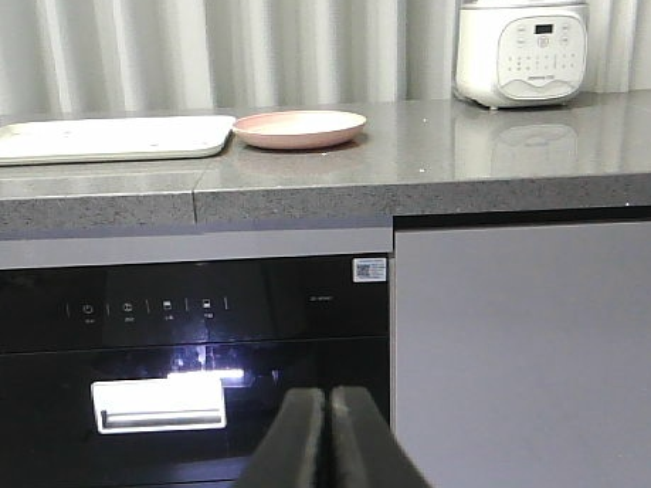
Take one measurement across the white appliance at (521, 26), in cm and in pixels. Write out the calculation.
Real span ≈ 21.1 cm
Endpoints: (458, 26), (586, 26)
Span in pixels = 586 - 458 = 128 px
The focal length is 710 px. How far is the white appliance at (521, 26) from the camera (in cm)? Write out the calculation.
Distance = focal length × real span / span in pixels = 710 × 21.1 / 128 = 117.0 cm
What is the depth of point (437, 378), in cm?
89.0
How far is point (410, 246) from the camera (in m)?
0.82
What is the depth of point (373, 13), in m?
1.35
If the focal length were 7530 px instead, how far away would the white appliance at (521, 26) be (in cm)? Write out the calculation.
Distance = focal length × real span / span in pixels = 7530 × 21.1 / 128 = 1241.3 cm
